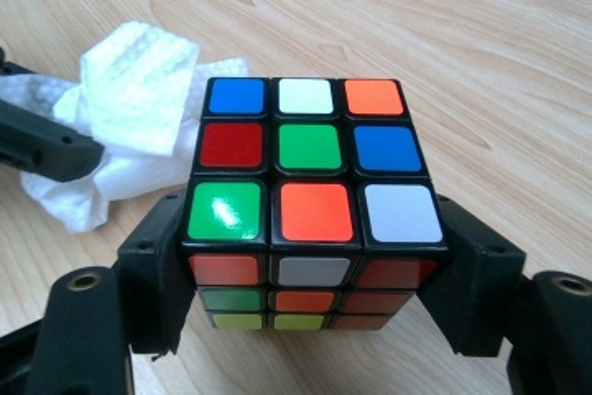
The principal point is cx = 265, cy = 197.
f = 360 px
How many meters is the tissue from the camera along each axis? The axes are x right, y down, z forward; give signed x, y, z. -0.044, -0.031, 0.118
